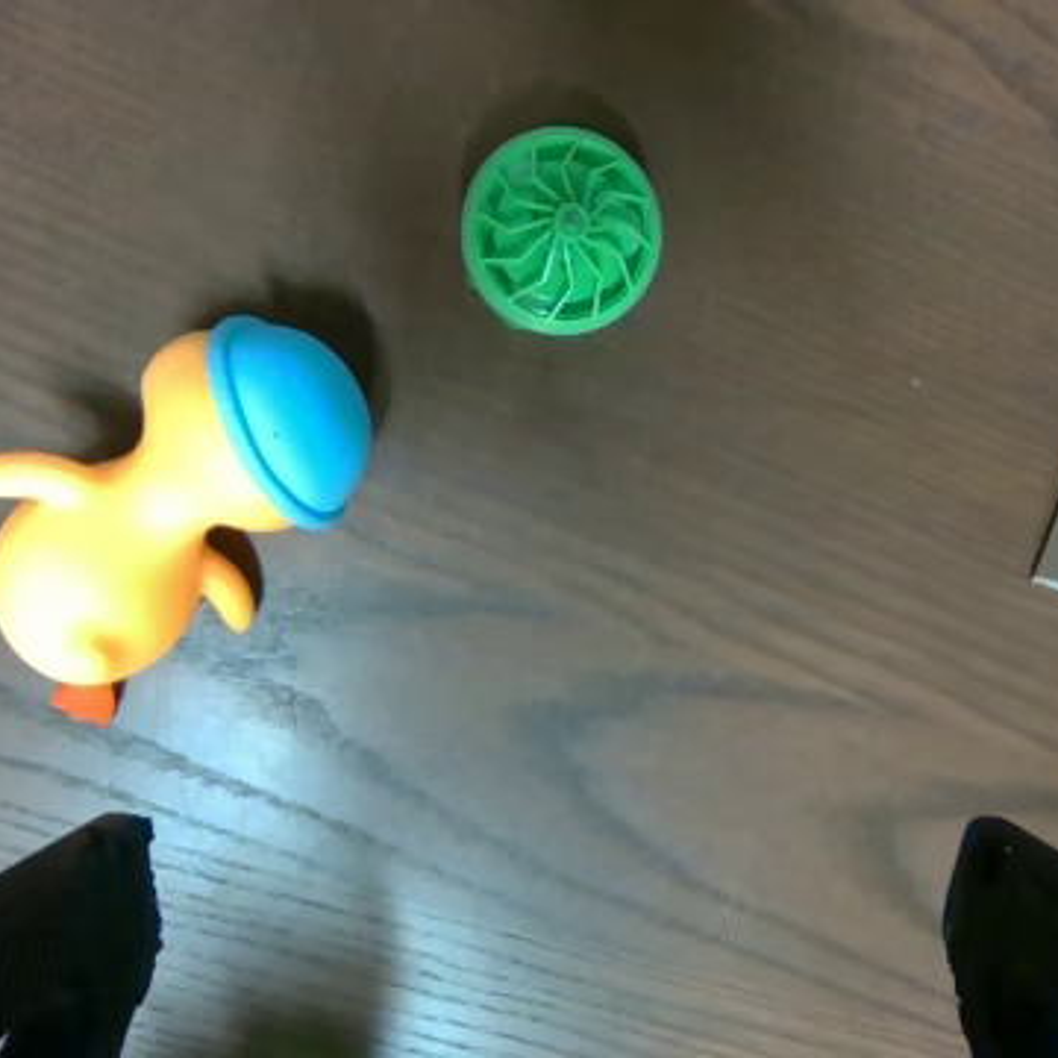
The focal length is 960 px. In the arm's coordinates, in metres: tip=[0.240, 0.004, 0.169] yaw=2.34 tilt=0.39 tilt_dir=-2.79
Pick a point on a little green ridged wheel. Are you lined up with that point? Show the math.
Little green ridged wheel: pixel (562, 218)
Going straight down, the gripper lands at: (431, 586)
Offset right in the image: about 0.031 m
Offset up in the image: about 0.097 m
Image right, in the arm's axes = (cos(yaw), sin(yaw)) = (cos(2.34), sin(2.34)) = (-0.696, 0.718)
Image up, in the arm's axes = (-sin(yaw), cos(yaw)) = (-0.718, -0.696)
Move = offset right * image right + offset up * image up = 0.031 * (-0.696, 0.718) + 0.097 * (-0.718, -0.696) = (-0.091, -0.045) m
New position = tip + move = (0.240, 0.004) + (-0.091, -0.045) = (0.149, -0.041) m
Distance to move = sqrt((-0.091)^2 + (-0.045)^2) = 0.102 m
Lined up (within 0.02 m)? 0.102 >= 0.02, so no
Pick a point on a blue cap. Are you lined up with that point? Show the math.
Blue cap: pixel (286, 392)
Going straight down, the gripper lands at: (431, 586)
Offset right in the image: about -0.036 m
Offset up in the image: about 0.052 m
Image right, in the arm's axes = (cos(yaw), sin(yaw)) = (cos(2.34), sin(2.34)) = (-0.696, 0.718)
Image up, in the arm's axes = (-sin(yaw), cos(yaw)) = (-0.718, -0.696)
Move = offset right * image right + offset up * image up = -0.036 * (-0.696, 0.718) + 0.052 * (-0.718, -0.696) = (-0.012, -0.062) m
New position = tip + move = (0.240, 0.004) + (-0.012, -0.062) = (0.228, -0.058) m
Distance to move = sqrt((-0.012)^2 + (-0.062)^2) = 0.063 m
Lined up (within 0.02 m)? 0.063 >= 0.02, so no
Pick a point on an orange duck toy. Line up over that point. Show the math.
Orange duck toy: pixel (248, 459)
Going straight down, the gripper lands at: (431, 586)
Offset right in the image: about -0.044 m
Offset up in the image: about 0.037 m
Image right, in the arm's axes = (cos(yaw), sin(yaw)) = (cos(2.34), sin(2.34)) = (-0.696, 0.718)
Image up, in the arm's axes = (-sin(yaw), cos(yaw)) = (-0.718, -0.696)
Move = offset right * image right + offset up * image up = -0.044 * (-0.696, 0.718) + 0.037 * (-0.718, -0.696) = (0.004, -0.057) m
New position = tip + move = (0.240, 0.004) + (0.004, -0.057) = (0.244, -0.053) m
Distance to move = sqrt(0.004^2 + (-0.057)^2) = 0.057 m
Lined up before the move (within 0.02 m)? 0.057 >= 0.02, so no
